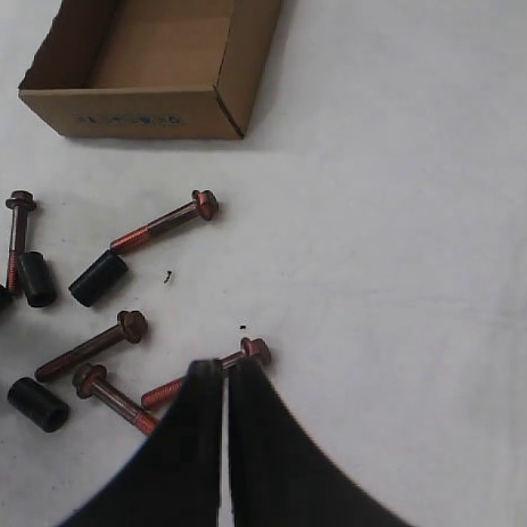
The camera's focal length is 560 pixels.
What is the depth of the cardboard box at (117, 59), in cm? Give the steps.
True size ≈ 16.3 cm
Edge pixels: (34, 59), (265, 59)
Size in pixels = 265 - 34 = 231 px
Distance = focal length * true size / size in pixels = 560 * 16.3 / 231 = 39.5 cm
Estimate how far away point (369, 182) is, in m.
0.31
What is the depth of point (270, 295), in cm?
30.4
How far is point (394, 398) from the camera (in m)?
0.26
